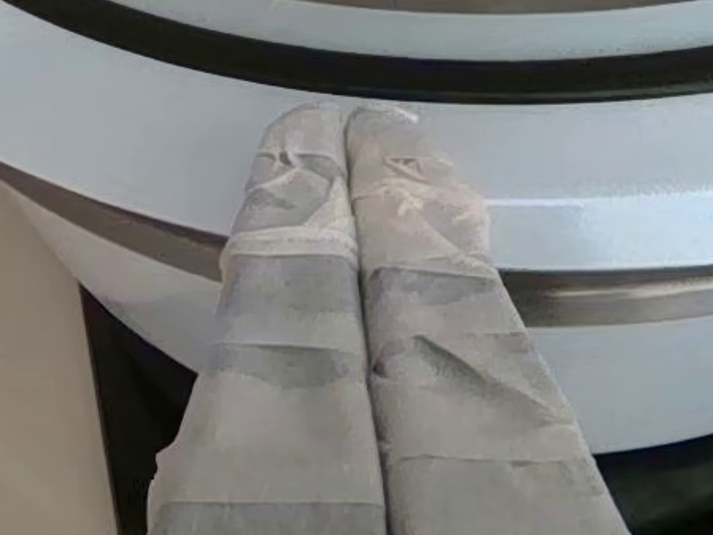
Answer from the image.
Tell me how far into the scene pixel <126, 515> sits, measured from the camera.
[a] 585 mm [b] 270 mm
[b] 270 mm
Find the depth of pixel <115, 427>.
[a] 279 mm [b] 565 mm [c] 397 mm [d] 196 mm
[a] 279 mm
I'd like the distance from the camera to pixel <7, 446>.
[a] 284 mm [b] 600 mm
[a] 284 mm
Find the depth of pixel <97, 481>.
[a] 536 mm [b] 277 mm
[b] 277 mm
